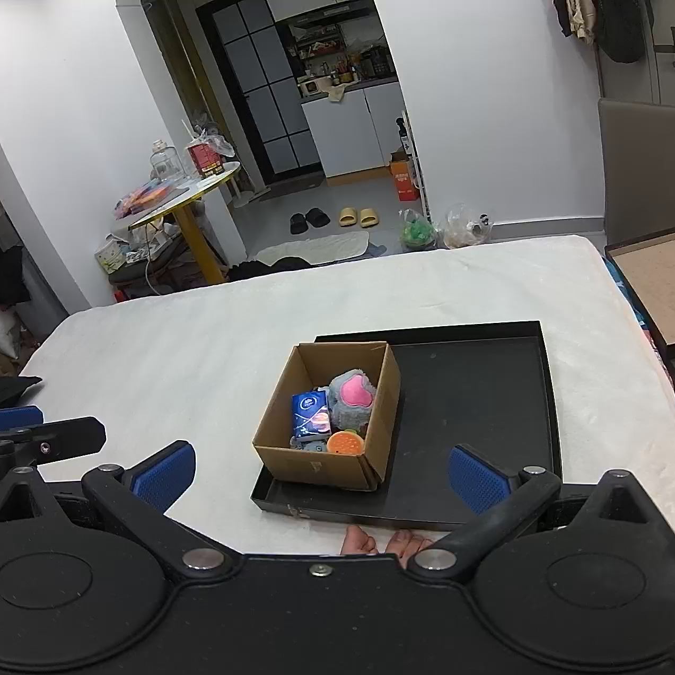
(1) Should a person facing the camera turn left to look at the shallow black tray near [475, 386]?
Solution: yes
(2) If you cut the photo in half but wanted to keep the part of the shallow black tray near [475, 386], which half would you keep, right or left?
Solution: right
